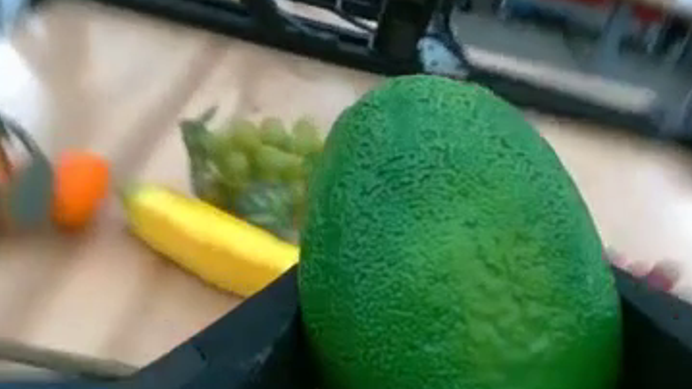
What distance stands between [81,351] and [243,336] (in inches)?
10.28

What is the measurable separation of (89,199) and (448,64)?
449 mm

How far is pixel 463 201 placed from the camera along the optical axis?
7.8 cm

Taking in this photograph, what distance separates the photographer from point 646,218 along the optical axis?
55.2 centimetres

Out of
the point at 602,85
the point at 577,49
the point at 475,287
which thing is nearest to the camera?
the point at 475,287

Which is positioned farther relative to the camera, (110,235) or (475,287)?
(110,235)

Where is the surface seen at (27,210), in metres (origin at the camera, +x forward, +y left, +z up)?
(0.343, 0.169, -0.008)

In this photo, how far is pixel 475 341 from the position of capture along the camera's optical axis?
0.244 ft

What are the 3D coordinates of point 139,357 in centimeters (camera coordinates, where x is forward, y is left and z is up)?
(31.0, 9.9, -7.8)

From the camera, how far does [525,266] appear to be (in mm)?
76

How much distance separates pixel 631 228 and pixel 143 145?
1.341ft

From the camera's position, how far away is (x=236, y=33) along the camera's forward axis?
67.0 cm

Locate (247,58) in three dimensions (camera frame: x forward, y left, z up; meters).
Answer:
(0.634, 0.098, 0.138)

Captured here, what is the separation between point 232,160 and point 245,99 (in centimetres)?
19.2

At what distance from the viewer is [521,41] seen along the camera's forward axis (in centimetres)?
382.0

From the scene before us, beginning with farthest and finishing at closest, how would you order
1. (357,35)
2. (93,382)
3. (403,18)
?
(357,35) > (403,18) > (93,382)

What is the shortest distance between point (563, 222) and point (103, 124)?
449mm

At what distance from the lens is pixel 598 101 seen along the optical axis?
744mm

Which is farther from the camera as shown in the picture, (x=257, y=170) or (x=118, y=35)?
(x=118, y=35)

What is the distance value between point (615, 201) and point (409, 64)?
262mm

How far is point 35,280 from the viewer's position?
13.19 inches

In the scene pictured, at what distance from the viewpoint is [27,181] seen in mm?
343

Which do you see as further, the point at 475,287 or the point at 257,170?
the point at 257,170
